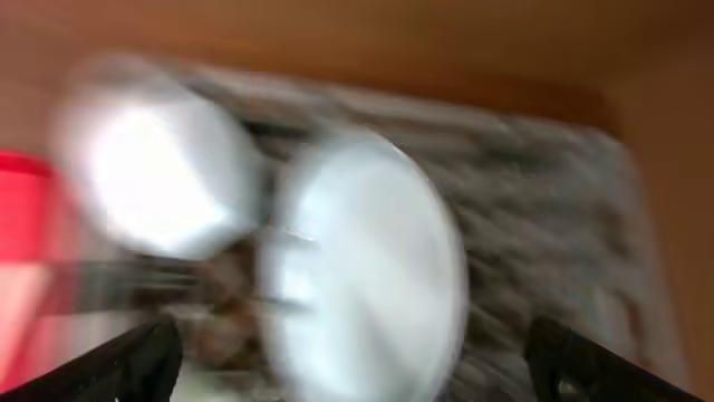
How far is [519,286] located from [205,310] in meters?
0.30

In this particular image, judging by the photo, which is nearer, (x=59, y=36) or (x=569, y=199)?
(x=59, y=36)

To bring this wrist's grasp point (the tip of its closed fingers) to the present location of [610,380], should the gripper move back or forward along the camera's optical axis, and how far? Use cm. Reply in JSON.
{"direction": "back", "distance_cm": 3.0}

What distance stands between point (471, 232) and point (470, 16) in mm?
232

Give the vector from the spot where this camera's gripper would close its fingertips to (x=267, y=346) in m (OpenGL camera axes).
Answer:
(-0.072, -0.088, -0.206)

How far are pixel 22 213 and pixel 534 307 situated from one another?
462 millimetres

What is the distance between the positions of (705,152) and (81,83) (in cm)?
64.0

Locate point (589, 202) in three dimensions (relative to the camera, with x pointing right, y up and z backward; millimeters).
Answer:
(274, -3, -417)

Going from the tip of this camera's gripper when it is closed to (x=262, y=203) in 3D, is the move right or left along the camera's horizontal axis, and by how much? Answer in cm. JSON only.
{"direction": "left", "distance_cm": 8.0}

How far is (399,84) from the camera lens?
419mm

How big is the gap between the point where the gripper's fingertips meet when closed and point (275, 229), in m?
0.23

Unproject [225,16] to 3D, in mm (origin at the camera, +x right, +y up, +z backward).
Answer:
(-131, 189, -369)

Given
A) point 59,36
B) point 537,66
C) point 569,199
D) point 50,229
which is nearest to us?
point 50,229

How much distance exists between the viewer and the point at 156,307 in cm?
28.6

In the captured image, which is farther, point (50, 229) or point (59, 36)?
point (59, 36)

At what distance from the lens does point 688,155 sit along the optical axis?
416mm

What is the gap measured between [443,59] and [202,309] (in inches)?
14.58

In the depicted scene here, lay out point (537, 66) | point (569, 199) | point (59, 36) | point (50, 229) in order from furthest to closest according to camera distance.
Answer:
point (537, 66) → point (569, 199) → point (59, 36) → point (50, 229)

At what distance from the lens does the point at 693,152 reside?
41.3cm

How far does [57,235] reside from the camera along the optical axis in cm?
27.6

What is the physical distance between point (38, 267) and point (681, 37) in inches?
26.57

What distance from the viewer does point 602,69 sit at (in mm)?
468

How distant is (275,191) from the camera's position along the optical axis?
324 millimetres

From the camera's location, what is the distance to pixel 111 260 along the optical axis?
0.930 feet

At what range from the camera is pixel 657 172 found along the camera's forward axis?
1.445 ft

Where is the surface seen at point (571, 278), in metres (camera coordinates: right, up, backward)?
(0.237, -0.085, -0.391)

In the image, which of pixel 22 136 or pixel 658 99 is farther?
pixel 658 99
